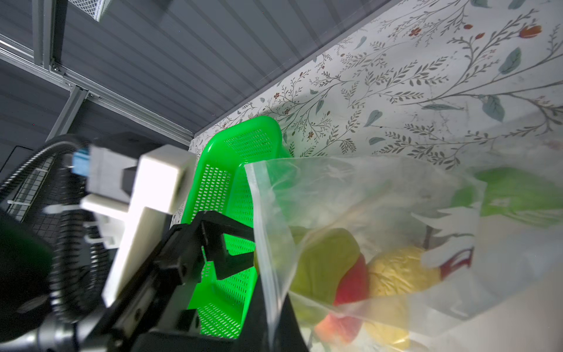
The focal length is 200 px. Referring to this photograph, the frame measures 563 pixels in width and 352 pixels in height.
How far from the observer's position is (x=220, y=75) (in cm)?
59.2

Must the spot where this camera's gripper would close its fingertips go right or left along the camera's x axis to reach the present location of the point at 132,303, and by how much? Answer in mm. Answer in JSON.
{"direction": "left", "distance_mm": 77}

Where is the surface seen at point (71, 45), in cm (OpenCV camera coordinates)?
(-54.3, -32.1, 53.7)

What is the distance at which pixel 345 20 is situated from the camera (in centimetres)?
43.1

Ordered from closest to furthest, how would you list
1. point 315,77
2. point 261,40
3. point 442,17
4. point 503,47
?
point 503,47
point 442,17
point 315,77
point 261,40

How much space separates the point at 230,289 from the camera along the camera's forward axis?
16.22 inches

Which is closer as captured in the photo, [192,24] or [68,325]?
[68,325]

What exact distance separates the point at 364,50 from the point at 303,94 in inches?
5.45

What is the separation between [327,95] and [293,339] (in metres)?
0.404

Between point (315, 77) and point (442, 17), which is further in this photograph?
point (315, 77)

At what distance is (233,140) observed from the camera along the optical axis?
453mm

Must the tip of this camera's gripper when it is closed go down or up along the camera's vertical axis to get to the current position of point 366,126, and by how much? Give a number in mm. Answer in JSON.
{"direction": "up", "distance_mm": 118}

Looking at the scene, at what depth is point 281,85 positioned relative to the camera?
0.522m

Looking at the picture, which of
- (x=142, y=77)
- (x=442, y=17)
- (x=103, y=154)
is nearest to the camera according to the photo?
(x=103, y=154)

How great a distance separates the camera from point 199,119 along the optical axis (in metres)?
0.798

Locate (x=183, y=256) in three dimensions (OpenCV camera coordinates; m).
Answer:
(-0.064, 0.058, 0.145)

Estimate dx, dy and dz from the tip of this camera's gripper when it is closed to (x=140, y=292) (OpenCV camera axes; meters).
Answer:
(-0.077, 0.018, 0.024)

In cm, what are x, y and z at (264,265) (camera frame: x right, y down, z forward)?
(-0.3, 3.7, 8.2)

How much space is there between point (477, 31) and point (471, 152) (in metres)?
0.158

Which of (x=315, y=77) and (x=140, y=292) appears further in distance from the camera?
(x=315, y=77)

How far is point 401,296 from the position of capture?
15.8 centimetres

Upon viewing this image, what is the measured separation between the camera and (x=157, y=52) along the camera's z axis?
0.540 m

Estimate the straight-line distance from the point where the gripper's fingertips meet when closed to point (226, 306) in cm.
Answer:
37.6

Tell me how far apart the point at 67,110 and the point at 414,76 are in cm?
90.2

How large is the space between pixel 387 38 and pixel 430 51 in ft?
0.275

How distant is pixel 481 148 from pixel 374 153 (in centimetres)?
11.1

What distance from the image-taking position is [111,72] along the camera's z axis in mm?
614
